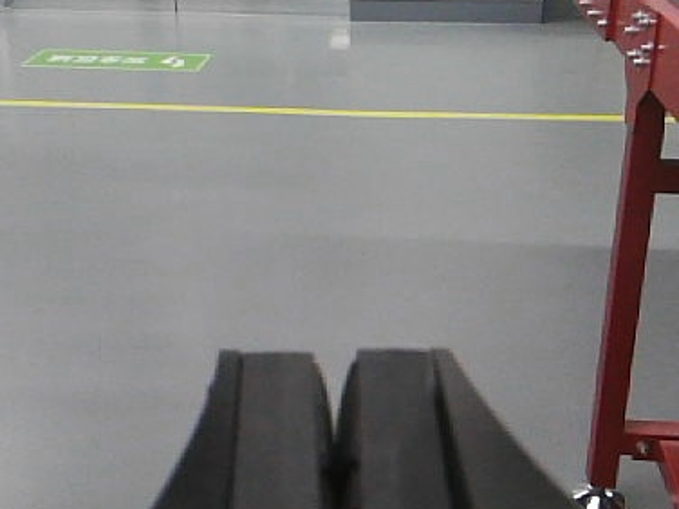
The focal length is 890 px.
Which one is more distant from the lens: the point at x=35, y=277 or the point at x=154, y=123? Tell me briefly. The point at x=154, y=123, I'd say.
Would you say the point at x=412, y=91 or the point at x=604, y=383 is farther from the camera? Tell me briefly. the point at x=412, y=91
Find the depth of the point at x=520, y=311. Answer in a sentence. The point at x=520, y=311 sits about 1.89 m away.
The point at x=622, y=293 vs the point at x=259, y=361: is the first one nearer the camera? Answer yes or no. no
